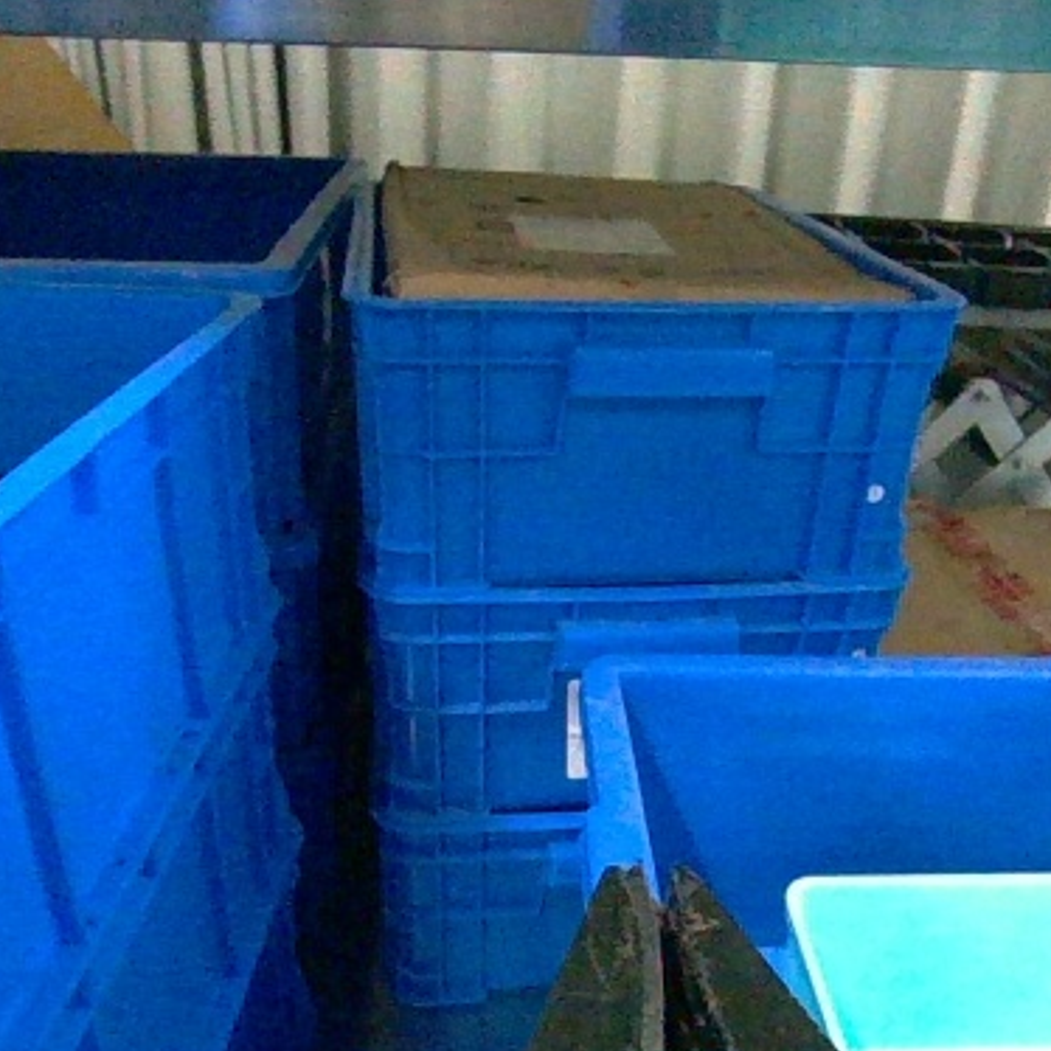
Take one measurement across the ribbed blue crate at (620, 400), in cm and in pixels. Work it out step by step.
Physical size ≈ 29.9 cm
Edges: (360, 394), (922, 409)
Size in pixels = √((922 − 360)² + (409 − 394)²) = 562 px
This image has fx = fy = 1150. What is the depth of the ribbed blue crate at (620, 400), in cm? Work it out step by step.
Distance from the camera = focal length × physical size ÷ size in pixels = 1150 × 29.9 ÷ 562 = 61.2 cm
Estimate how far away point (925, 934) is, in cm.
49.8
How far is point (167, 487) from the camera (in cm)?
43.5
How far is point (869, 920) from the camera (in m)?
0.492
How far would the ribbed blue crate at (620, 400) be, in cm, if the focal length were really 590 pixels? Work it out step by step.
Distance from the camera = focal length × physical size ÷ size in pixels = 590 × 29.9 ÷ 562 = 31.4 cm
